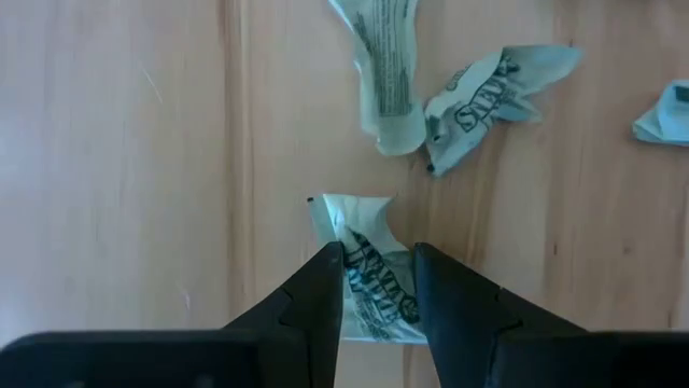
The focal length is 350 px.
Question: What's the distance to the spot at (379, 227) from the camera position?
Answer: 11.1 cm.

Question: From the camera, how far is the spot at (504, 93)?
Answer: 10.6 cm.

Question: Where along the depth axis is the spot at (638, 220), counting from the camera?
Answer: 11.9 cm.

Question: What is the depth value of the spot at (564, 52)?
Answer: 10.6 cm.

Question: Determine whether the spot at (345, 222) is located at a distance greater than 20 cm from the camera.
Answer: No.

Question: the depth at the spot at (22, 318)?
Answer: 11.8 cm.

